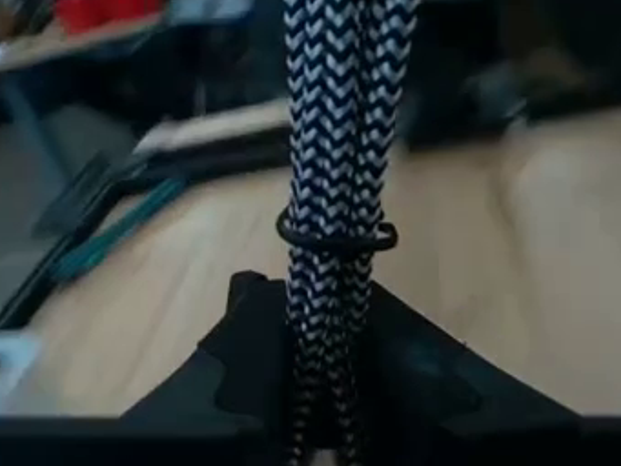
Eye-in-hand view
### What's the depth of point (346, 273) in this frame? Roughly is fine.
8 cm

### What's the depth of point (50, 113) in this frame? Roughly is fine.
286 cm

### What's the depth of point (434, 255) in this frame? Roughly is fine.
42 cm

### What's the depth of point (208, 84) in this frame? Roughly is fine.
262 cm

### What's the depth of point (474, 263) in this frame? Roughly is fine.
41 cm

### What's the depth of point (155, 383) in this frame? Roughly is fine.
39 cm

